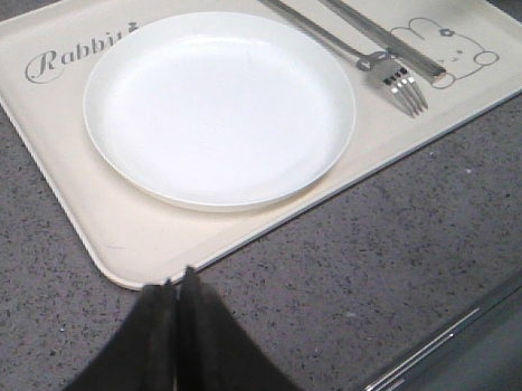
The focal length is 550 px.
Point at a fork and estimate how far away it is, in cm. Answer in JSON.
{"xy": [379, 64], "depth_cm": 40.9}
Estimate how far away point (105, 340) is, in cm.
30.3
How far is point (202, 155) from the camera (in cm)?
36.3
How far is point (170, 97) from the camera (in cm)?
39.5
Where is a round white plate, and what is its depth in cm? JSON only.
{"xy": [218, 111], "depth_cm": 38.7}
